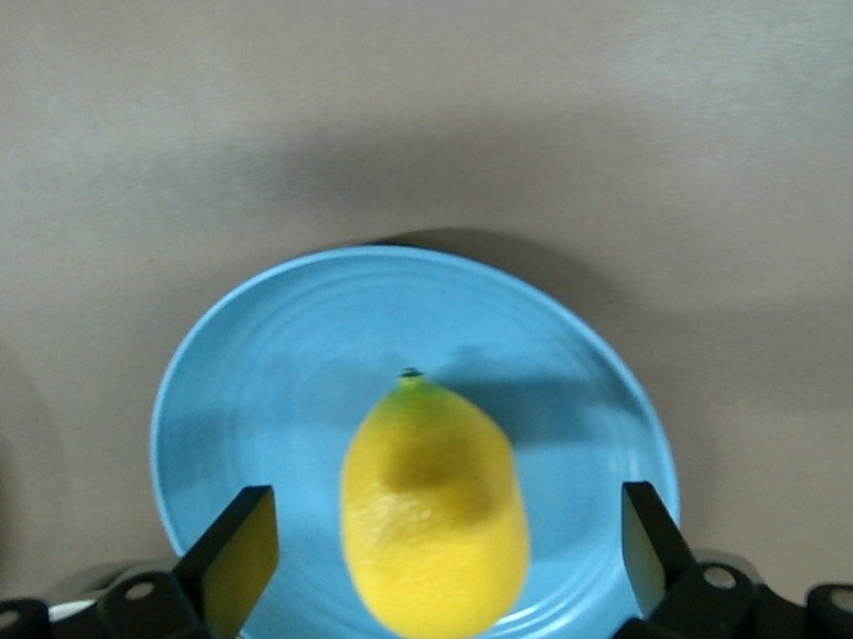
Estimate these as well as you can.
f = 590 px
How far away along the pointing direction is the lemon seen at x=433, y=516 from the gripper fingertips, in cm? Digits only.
0.7
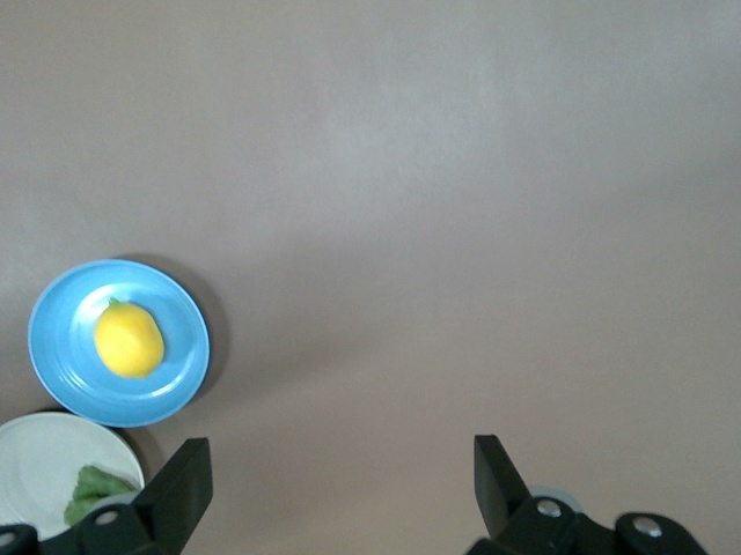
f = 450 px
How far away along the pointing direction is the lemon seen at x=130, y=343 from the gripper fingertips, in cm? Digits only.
30.5
